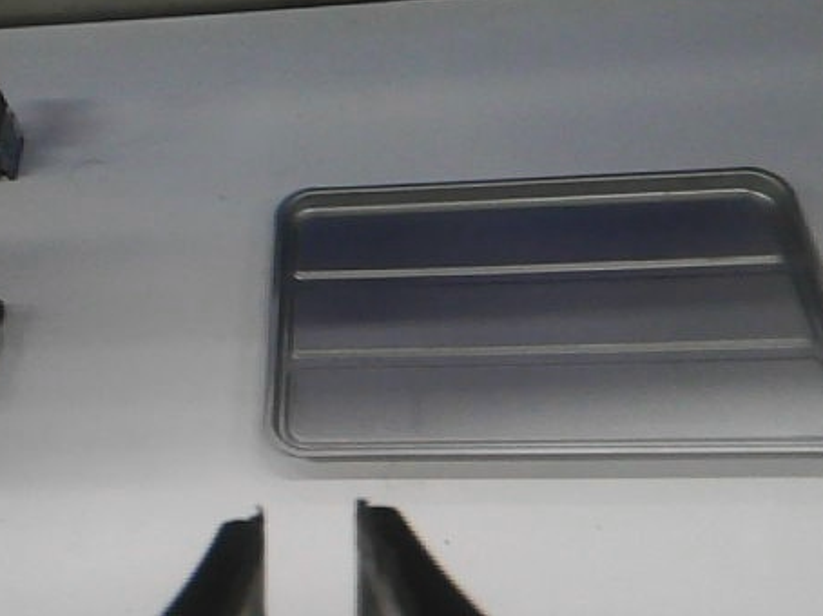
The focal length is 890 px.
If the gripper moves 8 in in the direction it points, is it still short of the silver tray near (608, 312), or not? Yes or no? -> Yes
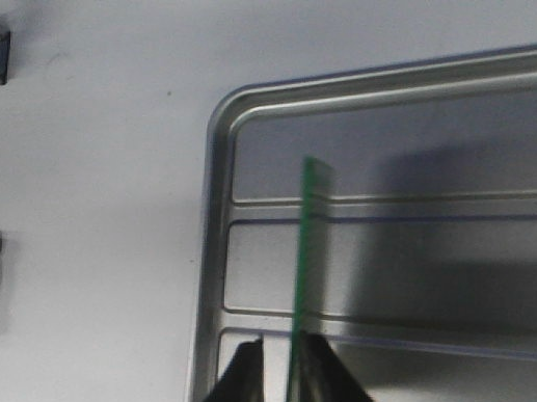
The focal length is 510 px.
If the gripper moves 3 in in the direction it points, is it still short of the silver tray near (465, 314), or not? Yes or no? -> No
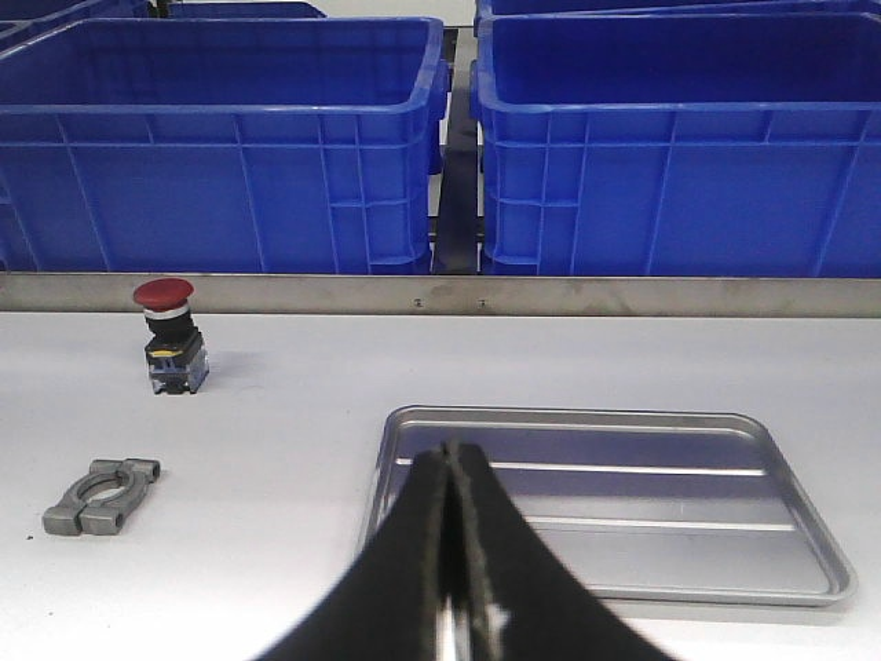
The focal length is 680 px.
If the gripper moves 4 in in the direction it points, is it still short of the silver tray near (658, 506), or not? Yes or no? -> Yes
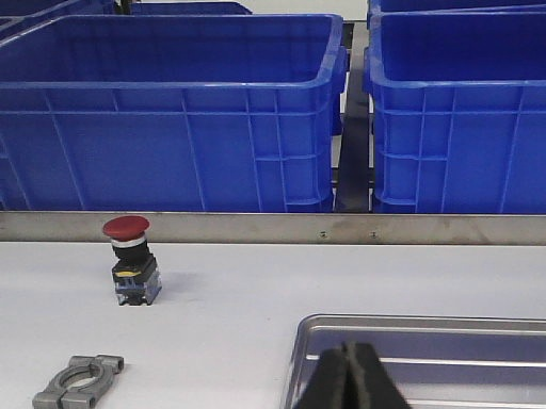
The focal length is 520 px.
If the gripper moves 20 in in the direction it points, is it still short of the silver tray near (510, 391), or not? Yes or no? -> No
